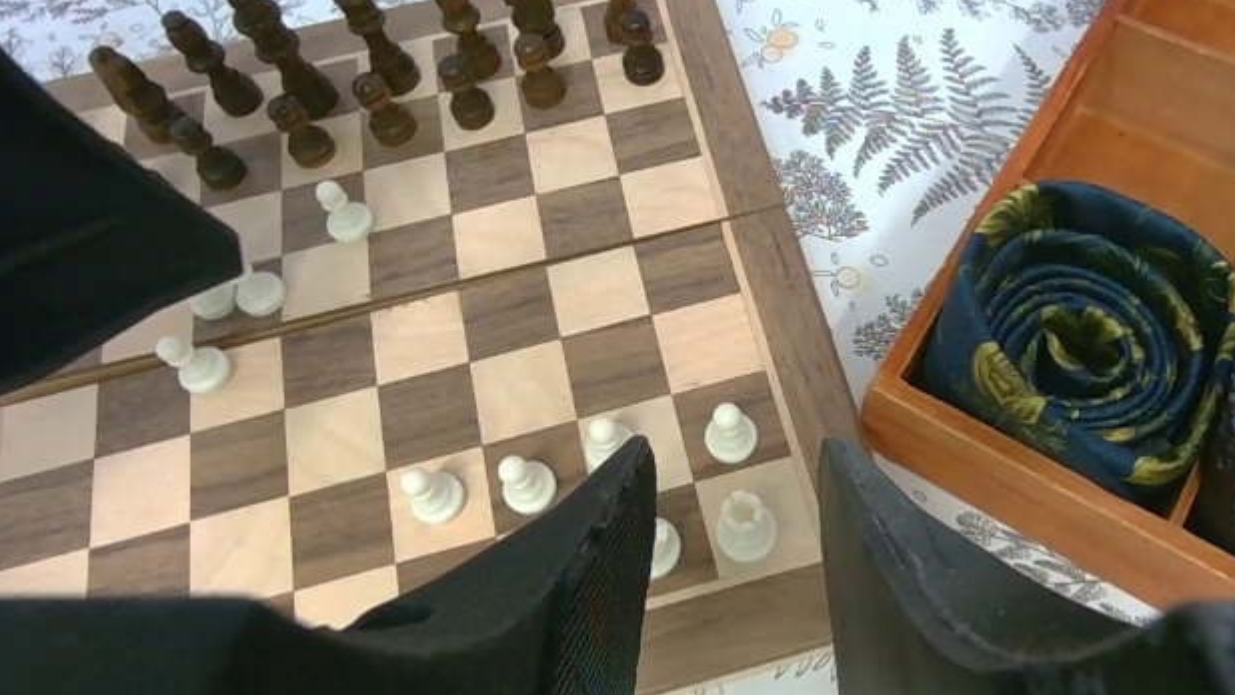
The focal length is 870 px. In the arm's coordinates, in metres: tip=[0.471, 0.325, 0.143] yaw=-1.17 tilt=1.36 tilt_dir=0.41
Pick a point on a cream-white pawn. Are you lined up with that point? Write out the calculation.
Cream-white pawn: pixel (749, 519)
Going straight down, the gripper lands at: (761, 597)
Gap right in the picture ≈ -0.003 m
Gap up in the picture ≈ 0.016 m
Picture right, in the arm's axes = (cos(yaw), sin(yaw)) = (cos(-1.17), sin(-1.17)) = (0.390, -0.921)
Picture up, in the arm's axes = (-sin(yaw), cos(yaw)) = (0.921, 0.390)
Move = gap right · picture right + gap up · picture up = -0.003 · (0.390, -0.921) + 0.016 · (0.921, 0.390) = (0.014, 0.009) m
Target = tip + move = (0.471, 0.325) + (0.014, 0.009) = (0.485, 0.334) m
Length of the move = √(0.014² + 0.009²) = 0.017 m
Lined up (within 0.02 m)? 0.017 < 0.02, so yes
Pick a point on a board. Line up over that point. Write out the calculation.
Board: pixel (125, 485)
Going straight down, the gripper lands at: (761, 597)
Gap right in the picture ≈ -0.200 m
Gap up in the picture ≈ 0.035 m
Picture right, in the arm's axes = (cos(yaw), sin(yaw)) = (cos(-1.17), sin(-1.17)) = (0.390, -0.921)
Picture up, in the arm's axes = (-sin(yaw), cos(yaw)) = (0.921, 0.390)
Move = gap right · picture right + gap up · picture up = -0.200 · (0.390, -0.921) + 0.035 · (0.921, 0.390) = (-0.046, 0.198) m
Target = tip + move = (0.471, 0.325) + (-0.046, 0.198) = (0.425, 0.523) m
Length of the move = √((-0.046)² + 0.198²) = 0.203 m
Lined up already (within 0.02 m)? 0.203 ≥ 0.02, so no
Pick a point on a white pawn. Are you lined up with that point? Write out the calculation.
White pawn: pixel (349, 213)
Going straight down, the gripper lands at: (761, 597)
Gap right in the picture ≈ -0.143 m
Gap up in the picture ≈ 0.130 m
Picture right, in the arm's axes = (cos(yaw), sin(yaw)) = (cos(-1.17), sin(-1.17)) = (0.390, -0.921)
Picture up, in the arm's axes = (-sin(yaw), cos(yaw)) = (0.921, 0.390)
Move = gap right · picture right + gap up · picture up = -0.143 · (0.390, -0.921) + 0.130 · (0.921, 0.390) = (0.064, 0.182) m
Target = tip + move = (0.471, 0.325) + (0.064, 0.182) = (0.535, 0.507) m
Length of the move = √(0.064² + 0.182²) = 0.193 m
Lined up (within 0.02 m)? 0.193 ≥ 0.02, so no
